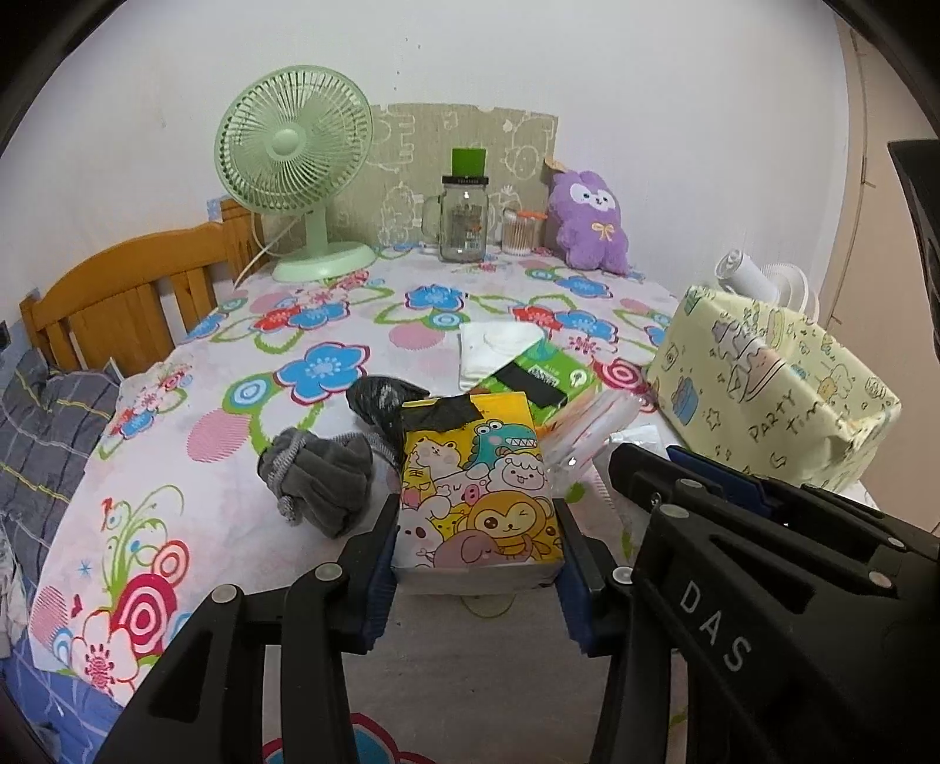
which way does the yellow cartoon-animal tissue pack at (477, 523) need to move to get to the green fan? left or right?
Left.

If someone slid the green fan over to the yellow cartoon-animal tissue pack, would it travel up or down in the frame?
Down.

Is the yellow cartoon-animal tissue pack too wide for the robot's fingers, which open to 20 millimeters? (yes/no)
Yes.

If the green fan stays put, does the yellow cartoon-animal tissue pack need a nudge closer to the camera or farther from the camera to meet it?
Farther.

